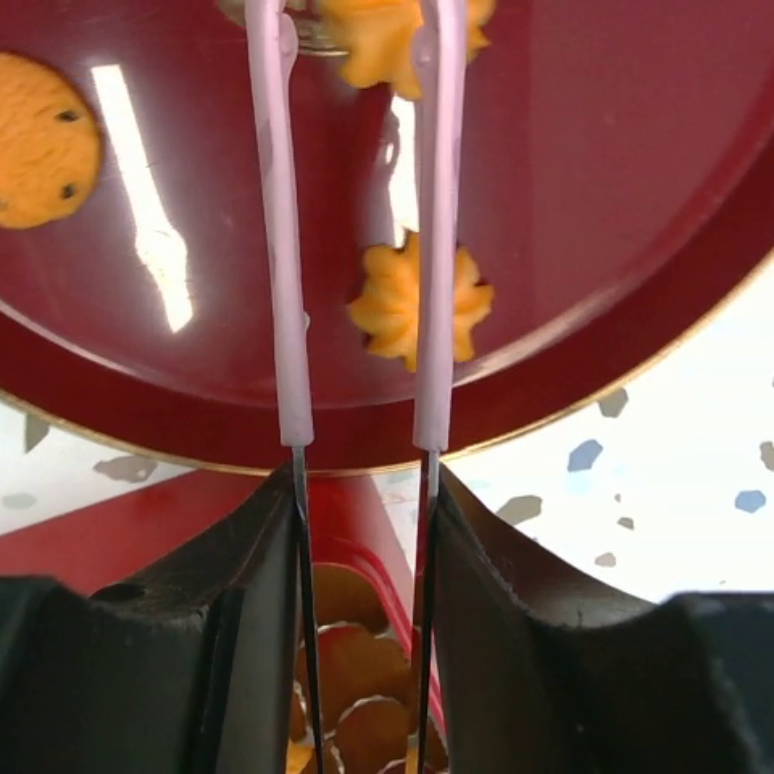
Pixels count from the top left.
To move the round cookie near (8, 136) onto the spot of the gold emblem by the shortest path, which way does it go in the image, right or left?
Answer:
right
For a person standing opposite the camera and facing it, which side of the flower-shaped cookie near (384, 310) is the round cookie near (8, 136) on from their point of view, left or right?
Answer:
right
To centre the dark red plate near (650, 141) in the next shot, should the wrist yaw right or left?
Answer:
right
